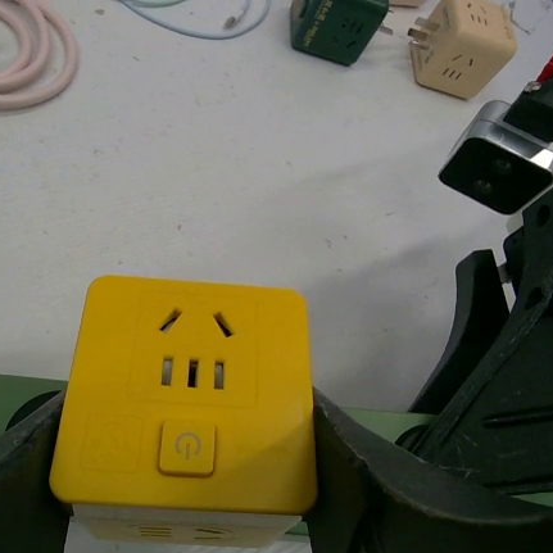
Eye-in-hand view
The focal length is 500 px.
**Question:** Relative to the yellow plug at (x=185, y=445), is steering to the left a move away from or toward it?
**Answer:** toward

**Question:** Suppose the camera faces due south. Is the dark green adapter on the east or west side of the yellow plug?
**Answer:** west

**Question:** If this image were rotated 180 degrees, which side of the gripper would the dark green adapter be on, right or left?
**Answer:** left

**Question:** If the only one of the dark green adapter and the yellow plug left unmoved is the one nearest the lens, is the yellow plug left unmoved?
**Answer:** yes

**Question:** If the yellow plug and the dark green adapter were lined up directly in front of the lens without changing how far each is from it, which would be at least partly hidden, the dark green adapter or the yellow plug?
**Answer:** the dark green adapter

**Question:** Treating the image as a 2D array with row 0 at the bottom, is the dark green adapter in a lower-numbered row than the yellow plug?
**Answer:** no

